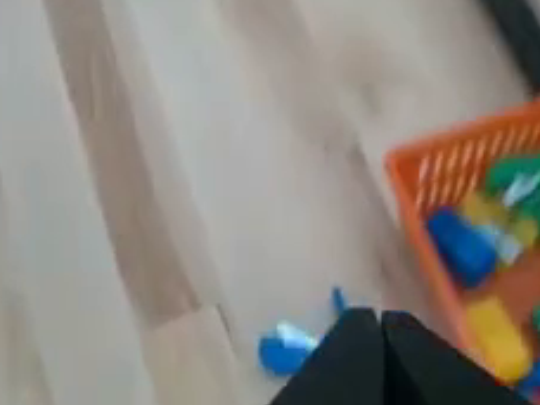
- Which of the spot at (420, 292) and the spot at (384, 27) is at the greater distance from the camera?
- the spot at (384, 27)
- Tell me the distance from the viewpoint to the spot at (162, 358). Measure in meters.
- 0.350 metres
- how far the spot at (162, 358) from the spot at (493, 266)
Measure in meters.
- 0.156 metres
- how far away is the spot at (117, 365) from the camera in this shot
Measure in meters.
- 0.349 metres
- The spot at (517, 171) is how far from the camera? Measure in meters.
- 0.341 metres
